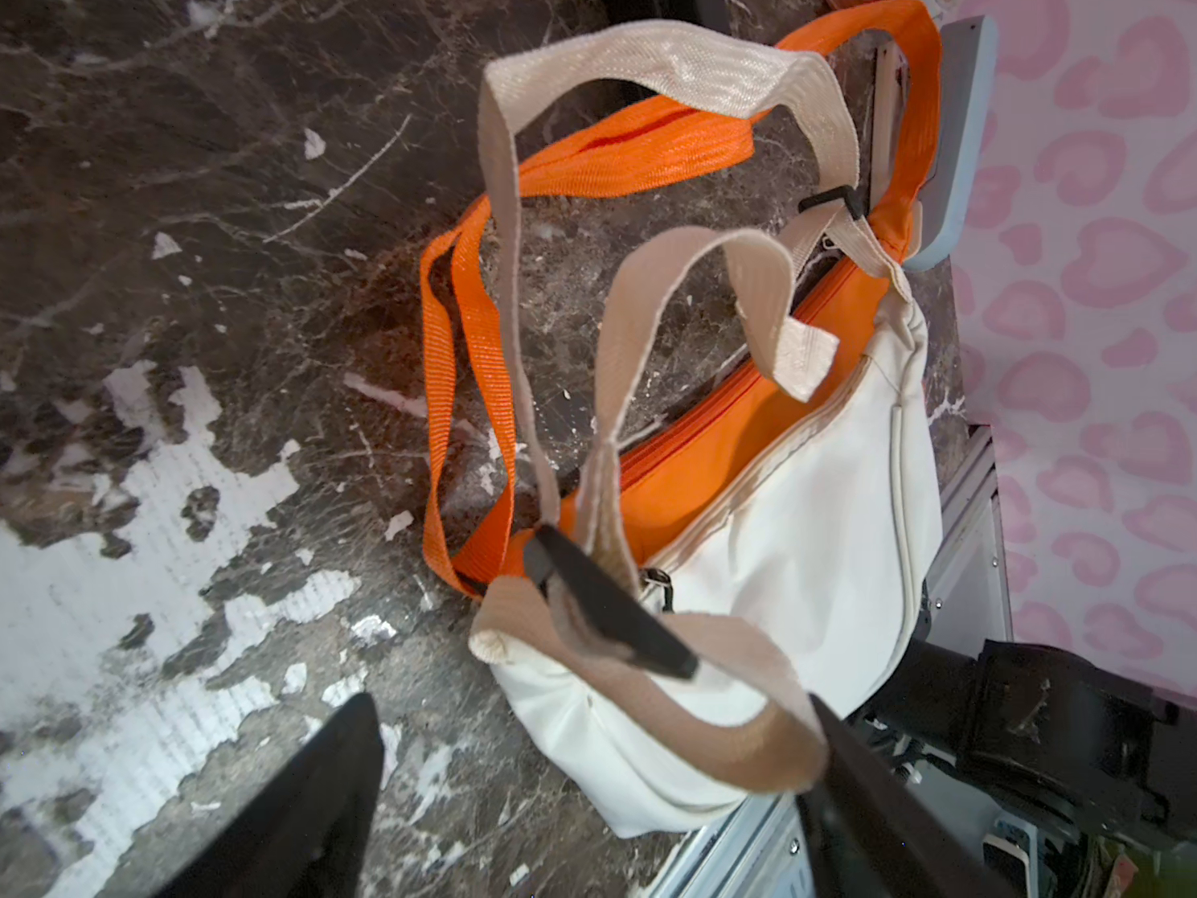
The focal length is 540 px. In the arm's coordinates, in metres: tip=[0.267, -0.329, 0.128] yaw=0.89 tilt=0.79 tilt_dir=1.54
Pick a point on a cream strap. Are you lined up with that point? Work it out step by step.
Cream strap: pixel (662, 75)
Where the gripper would land, going straight down: (371, 564)
Gap right in the image ≈ 0.074 m
Gap up in the image ≈ 0.153 m
Image right, in the arm's axes = (cos(yaw), sin(yaw)) = (cos(0.89), sin(0.89)) = (0.629, 0.777)
Image up, in the arm's axes = (-sin(yaw), cos(yaw)) = (-0.777, 0.629)
Move = gap right × image right + gap up × image up = 0.074 × (0.629, 0.777) + 0.153 × (-0.777, 0.629) = (-0.072, 0.154) m
New position = tip + move = (0.267, -0.329) + (-0.072, 0.154) = (0.195, -0.175) m
Distance to move = √((-0.072)² + 0.154²) = 0.170 m
Lined up (within 0.02 m)? 0.170 ≥ 0.02, so no
